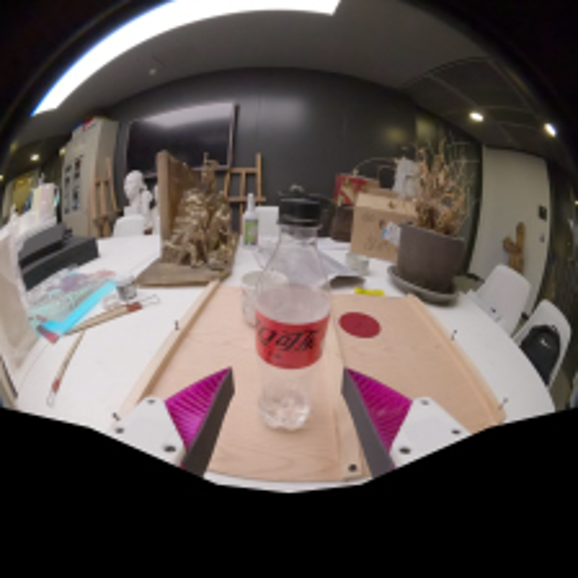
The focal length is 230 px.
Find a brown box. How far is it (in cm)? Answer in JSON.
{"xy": [375, 210], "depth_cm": 83.9}
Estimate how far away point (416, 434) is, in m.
0.066
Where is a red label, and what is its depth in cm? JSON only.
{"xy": [287, 347], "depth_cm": 16.6}
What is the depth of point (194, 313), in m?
0.416
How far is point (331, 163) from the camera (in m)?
2.237
